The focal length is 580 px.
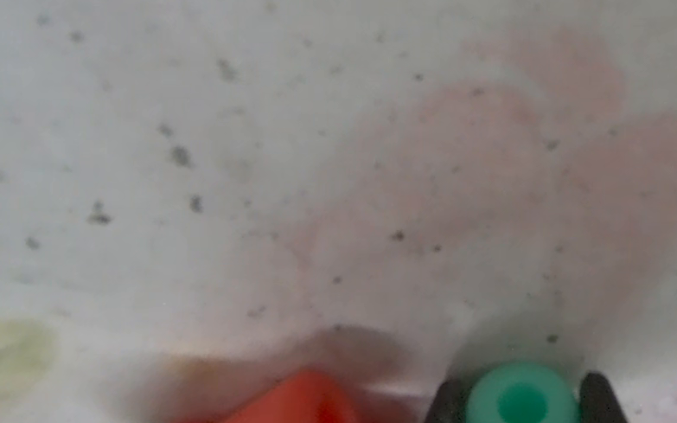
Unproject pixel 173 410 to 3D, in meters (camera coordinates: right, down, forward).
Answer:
(-0.023, 0.028, 0.111)

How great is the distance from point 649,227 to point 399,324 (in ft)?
0.129

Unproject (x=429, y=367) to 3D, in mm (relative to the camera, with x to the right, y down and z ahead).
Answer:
(15, 23, 100)

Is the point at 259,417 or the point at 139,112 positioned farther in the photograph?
the point at 259,417

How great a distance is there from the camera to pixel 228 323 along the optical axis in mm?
96

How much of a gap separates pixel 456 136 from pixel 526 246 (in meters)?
0.021

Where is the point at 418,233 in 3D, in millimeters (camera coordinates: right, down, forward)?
(11, 3, 80)

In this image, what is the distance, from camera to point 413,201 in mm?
76

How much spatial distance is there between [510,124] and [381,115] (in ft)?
0.050

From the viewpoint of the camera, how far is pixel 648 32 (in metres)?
0.056

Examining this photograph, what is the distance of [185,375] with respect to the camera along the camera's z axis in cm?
10.5

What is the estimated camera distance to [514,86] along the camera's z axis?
6.3cm

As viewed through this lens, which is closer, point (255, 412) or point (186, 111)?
point (186, 111)

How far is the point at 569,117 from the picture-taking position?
6.5cm

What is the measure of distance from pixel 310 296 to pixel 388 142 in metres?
0.028

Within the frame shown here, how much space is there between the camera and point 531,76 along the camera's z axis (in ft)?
0.202

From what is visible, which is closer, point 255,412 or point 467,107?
point 467,107

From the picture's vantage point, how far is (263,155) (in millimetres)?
74

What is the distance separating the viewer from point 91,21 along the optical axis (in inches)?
2.56
